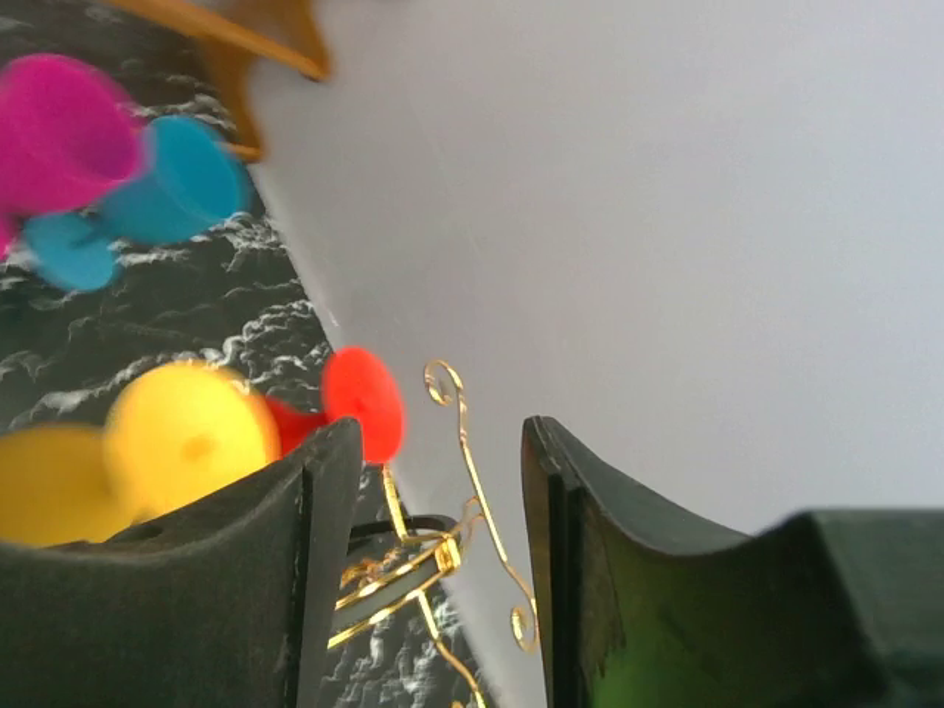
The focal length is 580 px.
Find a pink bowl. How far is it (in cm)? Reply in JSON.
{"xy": [70, 146], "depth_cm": 39.3}
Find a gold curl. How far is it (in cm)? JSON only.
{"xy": [437, 368], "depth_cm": 78.5}
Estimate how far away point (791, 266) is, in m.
0.617
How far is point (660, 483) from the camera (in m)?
0.727
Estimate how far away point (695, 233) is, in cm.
64.2
